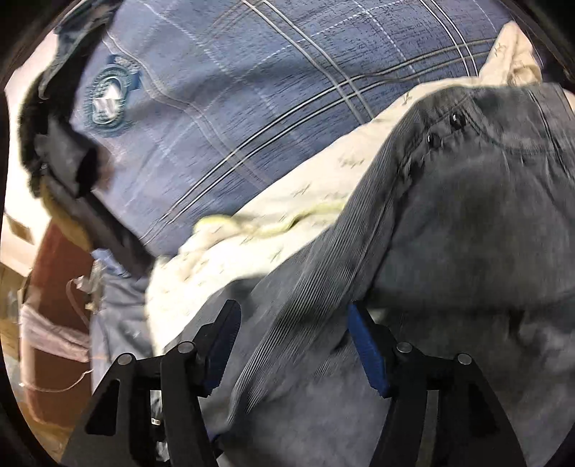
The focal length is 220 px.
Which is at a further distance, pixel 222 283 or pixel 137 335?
pixel 137 335

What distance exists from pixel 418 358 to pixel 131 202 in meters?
0.449

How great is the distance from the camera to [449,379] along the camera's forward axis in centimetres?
5.4

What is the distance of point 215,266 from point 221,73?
0.267 metres

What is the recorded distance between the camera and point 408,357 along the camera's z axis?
0.066m

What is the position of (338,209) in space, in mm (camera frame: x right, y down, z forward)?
(46, -35, 215)

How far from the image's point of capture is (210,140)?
0.816 ft

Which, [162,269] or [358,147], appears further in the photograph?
[162,269]

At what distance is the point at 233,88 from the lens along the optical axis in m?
0.198

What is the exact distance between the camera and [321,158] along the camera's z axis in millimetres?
241

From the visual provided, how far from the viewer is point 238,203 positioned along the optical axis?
312 millimetres

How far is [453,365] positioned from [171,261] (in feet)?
1.412

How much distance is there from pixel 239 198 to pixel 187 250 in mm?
145

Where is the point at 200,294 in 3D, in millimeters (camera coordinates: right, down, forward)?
(-145, 78, 329)

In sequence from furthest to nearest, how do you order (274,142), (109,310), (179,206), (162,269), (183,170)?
(109,310), (162,269), (179,206), (183,170), (274,142)

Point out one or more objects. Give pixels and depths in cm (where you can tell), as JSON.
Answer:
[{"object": "cream leaf-print sheet", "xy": [230, 266], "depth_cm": 29.9}, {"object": "grey pants", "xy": [467, 223]}]

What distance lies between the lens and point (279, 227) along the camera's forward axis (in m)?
0.254

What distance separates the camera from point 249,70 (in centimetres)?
18.2
